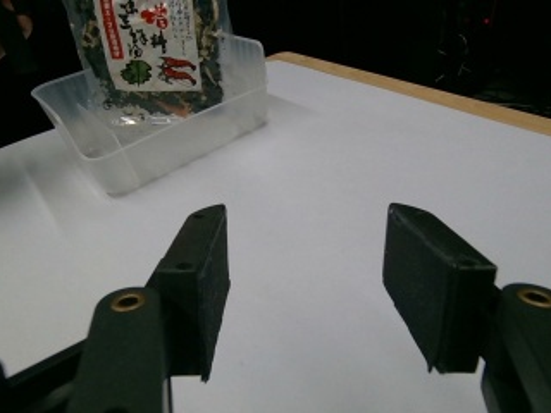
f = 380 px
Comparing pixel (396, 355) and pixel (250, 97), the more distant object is pixel (250, 97).
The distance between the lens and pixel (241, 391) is 21.1 cm.
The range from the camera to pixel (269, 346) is 23.2 cm.
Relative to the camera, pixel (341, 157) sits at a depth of 38.5 cm.
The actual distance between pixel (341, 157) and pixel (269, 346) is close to 21.8 cm.
